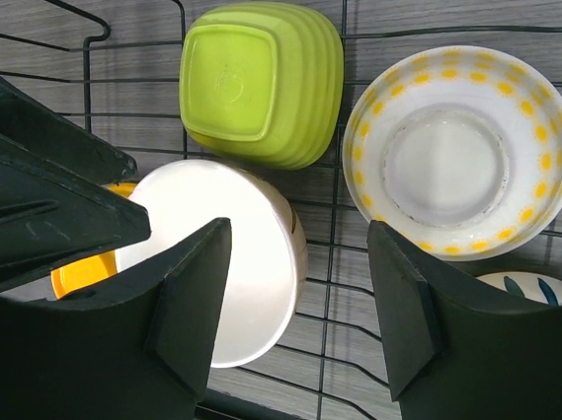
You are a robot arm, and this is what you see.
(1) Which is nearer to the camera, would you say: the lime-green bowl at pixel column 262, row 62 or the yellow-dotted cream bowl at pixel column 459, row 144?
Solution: The yellow-dotted cream bowl
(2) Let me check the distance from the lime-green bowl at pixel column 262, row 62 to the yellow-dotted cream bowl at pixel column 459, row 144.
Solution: ~10.5 cm
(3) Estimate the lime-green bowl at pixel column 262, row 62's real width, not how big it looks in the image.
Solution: ~9.1 cm
